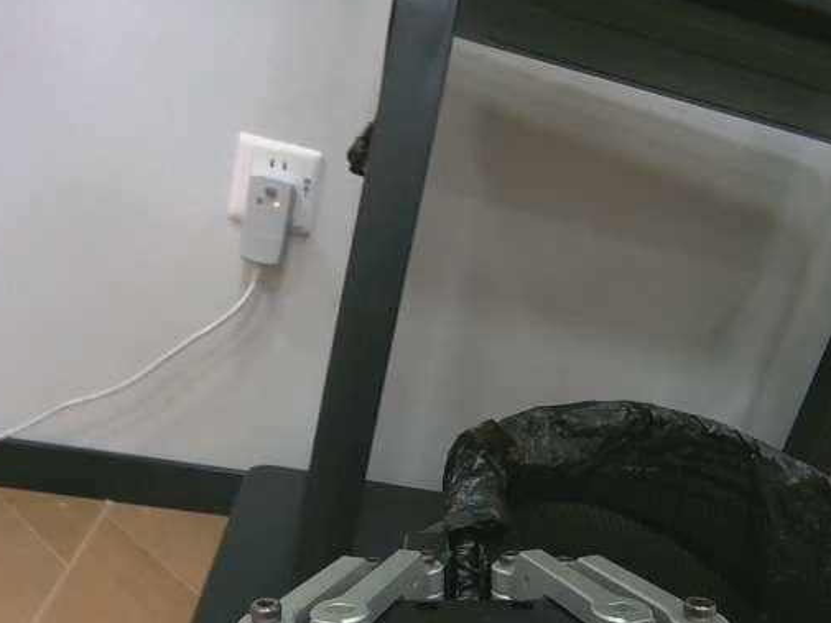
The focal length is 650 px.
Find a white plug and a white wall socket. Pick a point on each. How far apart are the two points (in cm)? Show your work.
White plug: at (269, 198), depth ≈ 63.8 cm
White wall socket: at (262, 156), depth ≈ 65.5 cm
Gap across the image ≈ 4.8 cm
Depth gap = 65.5 − 63.8 = 1.7 cm
Total distance = √(gap across the image² + depth gap²) = √(4.8² + 1.7²) = 5.1 cm
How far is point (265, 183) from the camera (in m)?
0.64
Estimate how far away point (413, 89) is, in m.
0.42
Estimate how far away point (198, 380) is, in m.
0.73
